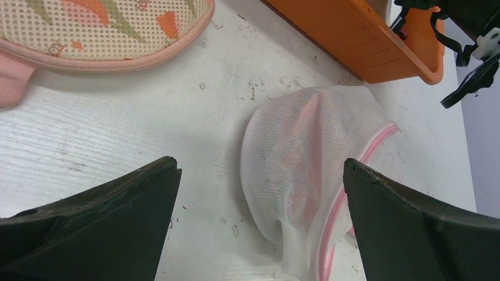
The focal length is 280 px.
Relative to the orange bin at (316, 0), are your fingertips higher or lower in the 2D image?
lower
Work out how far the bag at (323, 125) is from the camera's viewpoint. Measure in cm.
23.8 cm
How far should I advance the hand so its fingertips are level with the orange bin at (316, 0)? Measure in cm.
23.2 cm
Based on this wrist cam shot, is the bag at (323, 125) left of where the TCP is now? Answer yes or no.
no
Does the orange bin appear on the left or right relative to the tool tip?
right
